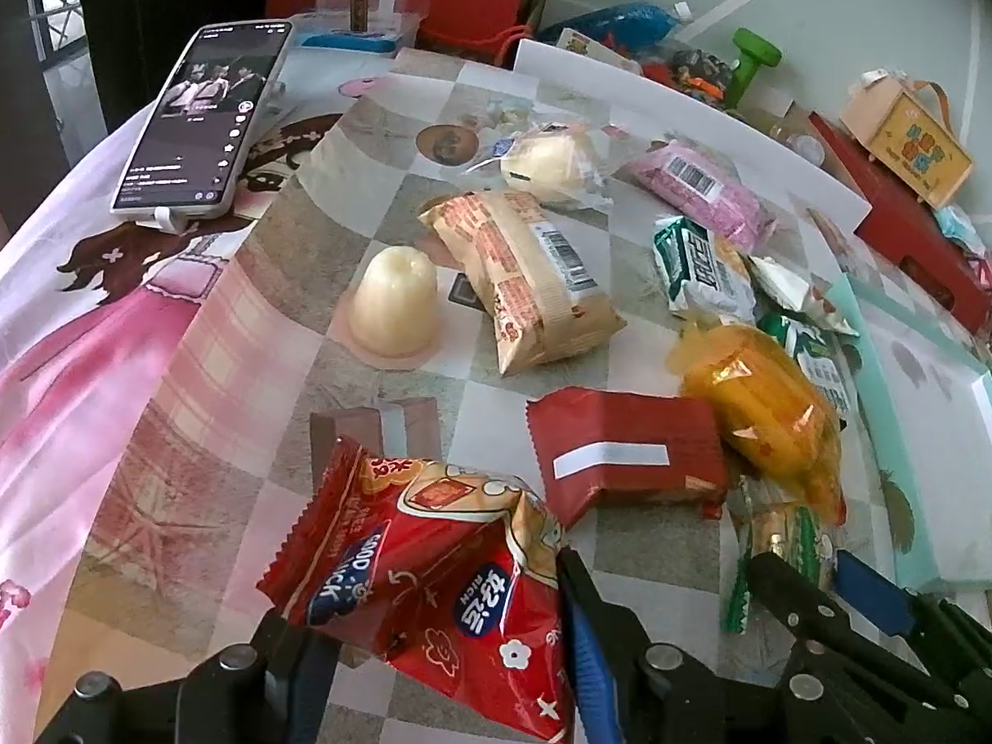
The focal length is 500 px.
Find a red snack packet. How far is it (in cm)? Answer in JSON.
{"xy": [426, 564], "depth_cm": 8.8}
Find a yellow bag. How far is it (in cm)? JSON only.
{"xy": [771, 413], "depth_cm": 17.8}
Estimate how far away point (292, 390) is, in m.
0.186
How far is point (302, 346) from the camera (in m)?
0.195
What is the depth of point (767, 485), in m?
0.194
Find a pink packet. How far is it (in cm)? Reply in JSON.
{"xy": [676, 173], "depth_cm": 27.4}
